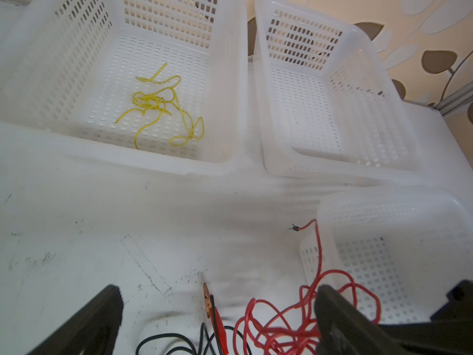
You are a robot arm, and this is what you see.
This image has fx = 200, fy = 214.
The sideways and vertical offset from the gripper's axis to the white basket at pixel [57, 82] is 8 inches to the left and 3 inches up.
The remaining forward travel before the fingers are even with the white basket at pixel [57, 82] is 9 inches.
